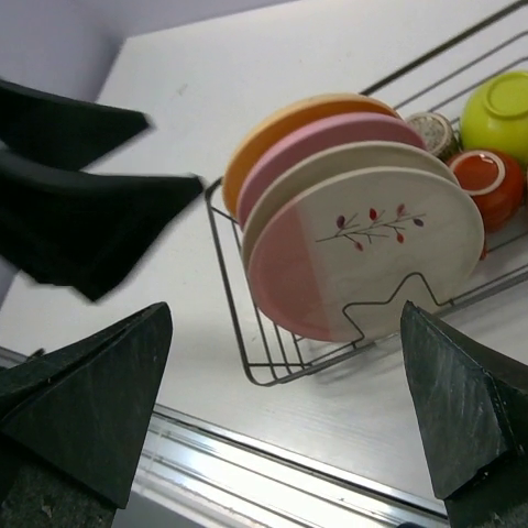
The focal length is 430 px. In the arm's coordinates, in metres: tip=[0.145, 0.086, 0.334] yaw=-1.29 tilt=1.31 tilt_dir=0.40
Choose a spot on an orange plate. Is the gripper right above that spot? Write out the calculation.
Orange plate: at (318, 107)
Spot straight below the gripper: (441, 402)
Error right in the image ~ -0.040 m
Error up in the image ~ 0.219 m
Image right, in the arm's axes = (cos(yaw), sin(yaw)) = (cos(-1.29), sin(-1.29)) = (0.277, -0.961)
Image up, in the arm's axes = (-sin(yaw), cos(yaw)) = (0.961, 0.277)
Move = error right * image right + error up * image up = -0.040 * (0.277, -0.961) + 0.219 * (0.961, 0.277) = (0.199, 0.099) m
Goal = tip + move = (0.145, 0.086) + (0.199, 0.099) = (0.344, 0.185) m
Length of the move = sqrt(0.199**2 + 0.099**2) = 0.222 m
Lined up (within 0.02 m)? 0.222 >= 0.02, so no
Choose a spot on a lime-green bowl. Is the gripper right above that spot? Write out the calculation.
Lime-green bowl: at (502, 112)
Spot straight below the gripper: (441, 402)
Error right in the image ~ 0.102 m
Error up in the image ~ 0.257 m
Image right, in the arm's axes = (cos(yaw), sin(yaw)) = (cos(-1.29), sin(-1.29)) = (0.277, -0.961)
Image up, in the arm's axes = (-sin(yaw), cos(yaw)) = (0.961, 0.277)
Move = error right * image right + error up * image up = 0.102 * (0.277, -0.961) + 0.257 * (0.961, 0.277) = (0.275, -0.027) m
Goal = tip + move = (0.145, 0.086) + (0.275, -0.027) = (0.420, 0.059) m
Length of the move = sqrt(0.275**2 + (-0.027)**2) = 0.276 m
Lined up (within 0.02 m)? 0.276 >= 0.02, so no
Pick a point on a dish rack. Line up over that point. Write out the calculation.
Dish rack: at (524, 252)
Spot straight below the gripper: (441, 402)
Error right in the image ~ 0.100 m
Error up in the image ~ 0.140 m
Image right, in the arm's axes = (cos(yaw), sin(yaw)) = (cos(-1.29), sin(-1.29)) = (0.277, -0.961)
Image up, in the arm's axes = (-sin(yaw), cos(yaw)) = (0.961, 0.277)
Move = error right * image right + error up * image up = 0.100 * (0.277, -0.961) + 0.140 * (0.961, 0.277) = (0.162, -0.057) m
Goal = tip + move = (0.145, 0.086) + (0.162, -0.057) = (0.307, 0.029) m
Length of the move = sqrt(0.162**2 + (-0.057)**2) = 0.172 m
Lined up before the move (within 0.02 m)? 0.172 >= 0.02, so no
